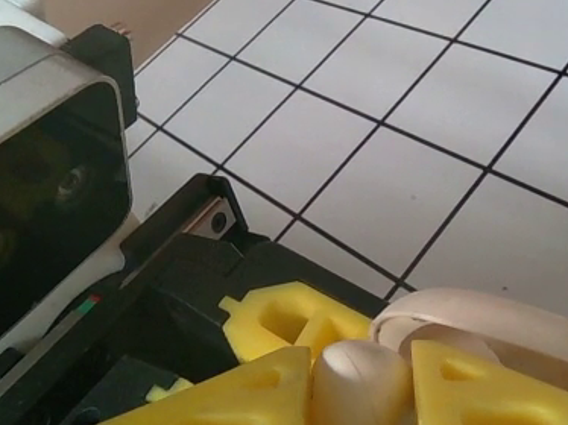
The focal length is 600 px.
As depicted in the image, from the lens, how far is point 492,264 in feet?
1.187

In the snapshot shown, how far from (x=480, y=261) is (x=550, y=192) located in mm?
66

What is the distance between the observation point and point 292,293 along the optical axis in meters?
0.136

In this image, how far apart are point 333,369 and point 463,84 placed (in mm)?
409

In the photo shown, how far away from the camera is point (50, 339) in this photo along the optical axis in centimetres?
14.5

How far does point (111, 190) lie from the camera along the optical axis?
136mm

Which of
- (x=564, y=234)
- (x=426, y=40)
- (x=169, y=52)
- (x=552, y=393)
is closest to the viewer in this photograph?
(x=552, y=393)

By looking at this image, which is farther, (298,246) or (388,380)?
(298,246)

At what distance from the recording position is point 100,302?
14.9 centimetres

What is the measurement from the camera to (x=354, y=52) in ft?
1.722

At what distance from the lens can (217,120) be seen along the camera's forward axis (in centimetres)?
54.7

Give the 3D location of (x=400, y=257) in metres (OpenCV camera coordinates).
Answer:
(0.076, 0.029, 0.392)

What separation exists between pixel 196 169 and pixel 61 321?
376mm

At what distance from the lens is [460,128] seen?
0.430m

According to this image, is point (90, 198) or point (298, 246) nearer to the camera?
point (90, 198)

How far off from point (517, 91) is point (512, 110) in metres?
0.018

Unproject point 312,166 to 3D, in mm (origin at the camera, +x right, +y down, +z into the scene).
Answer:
(23, -37, 469)

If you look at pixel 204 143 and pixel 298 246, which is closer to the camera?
pixel 298 246

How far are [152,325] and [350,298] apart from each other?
5.0 centimetres

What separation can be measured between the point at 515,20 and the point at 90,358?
0.442m

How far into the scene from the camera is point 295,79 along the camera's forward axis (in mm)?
536

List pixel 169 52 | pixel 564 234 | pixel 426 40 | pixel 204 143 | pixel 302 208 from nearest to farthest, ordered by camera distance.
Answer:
1. pixel 564 234
2. pixel 302 208
3. pixel 426 40
4. pixel 204 143
5. pixel 169 52

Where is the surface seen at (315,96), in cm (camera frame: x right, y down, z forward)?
(2.7, -10.1, 51.4)
